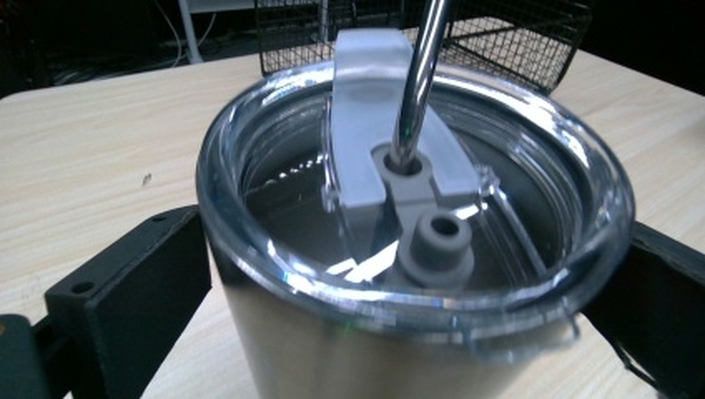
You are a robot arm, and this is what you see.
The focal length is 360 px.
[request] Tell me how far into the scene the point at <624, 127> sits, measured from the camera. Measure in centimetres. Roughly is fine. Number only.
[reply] 43
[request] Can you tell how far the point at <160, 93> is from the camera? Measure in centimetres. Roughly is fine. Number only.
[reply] 42
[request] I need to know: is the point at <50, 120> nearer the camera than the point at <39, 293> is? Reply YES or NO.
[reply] NO
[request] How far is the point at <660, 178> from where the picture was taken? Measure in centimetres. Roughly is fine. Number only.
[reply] 36
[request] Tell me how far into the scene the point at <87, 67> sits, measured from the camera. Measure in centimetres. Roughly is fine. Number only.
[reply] 179
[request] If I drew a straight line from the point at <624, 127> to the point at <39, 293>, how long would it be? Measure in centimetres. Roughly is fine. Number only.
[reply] 58
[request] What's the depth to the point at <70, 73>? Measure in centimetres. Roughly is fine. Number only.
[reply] 172
